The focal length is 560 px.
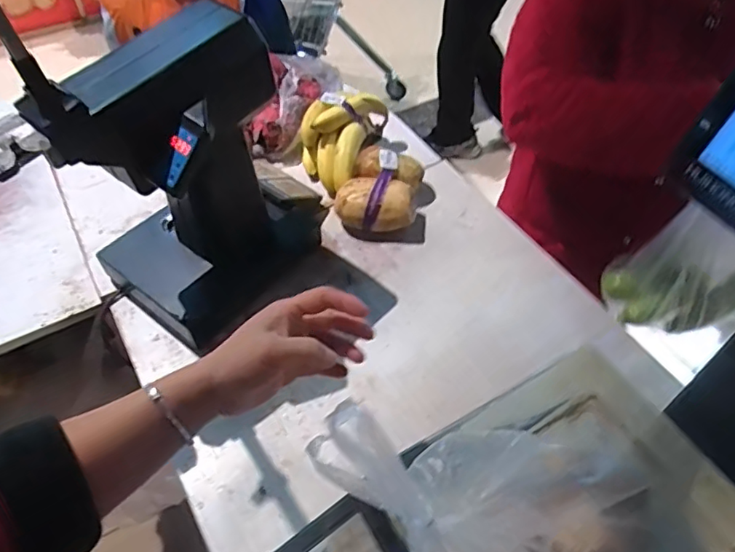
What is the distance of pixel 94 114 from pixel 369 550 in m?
0.493

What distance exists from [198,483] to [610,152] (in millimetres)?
720

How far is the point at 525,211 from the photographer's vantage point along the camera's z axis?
103.8 centimetres

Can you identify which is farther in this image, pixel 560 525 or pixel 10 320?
pixel 10 320

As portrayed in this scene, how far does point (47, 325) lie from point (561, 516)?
0.735 metres

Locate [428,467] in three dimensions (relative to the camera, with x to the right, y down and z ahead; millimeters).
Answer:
(48, 151, 442)

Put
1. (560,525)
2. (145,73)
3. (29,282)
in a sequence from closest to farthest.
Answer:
1. (560,525)
2. (145,73)
3. (29,282)

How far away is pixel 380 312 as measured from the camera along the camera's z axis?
0.821 meters

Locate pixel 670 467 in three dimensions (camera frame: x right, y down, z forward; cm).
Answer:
(29.0, 18.4, 53.6)

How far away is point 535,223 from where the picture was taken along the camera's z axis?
1.034 metres

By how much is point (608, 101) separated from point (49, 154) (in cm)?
66.1

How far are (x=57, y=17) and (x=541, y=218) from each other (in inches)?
92.74

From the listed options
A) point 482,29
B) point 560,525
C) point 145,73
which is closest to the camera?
point 560,525

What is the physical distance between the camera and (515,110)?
2.612 feet

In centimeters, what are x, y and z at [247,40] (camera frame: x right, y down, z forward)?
(-13.4, -26.4, 63.4)

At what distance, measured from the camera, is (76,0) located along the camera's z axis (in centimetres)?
222.6

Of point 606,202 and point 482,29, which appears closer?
point 606,202

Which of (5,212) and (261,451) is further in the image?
(5,212)

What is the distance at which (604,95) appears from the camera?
72.8 centimetres

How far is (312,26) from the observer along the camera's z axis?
5.699 ft

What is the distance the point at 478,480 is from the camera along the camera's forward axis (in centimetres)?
42.2

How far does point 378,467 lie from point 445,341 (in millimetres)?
410

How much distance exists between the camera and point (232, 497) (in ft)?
2.172
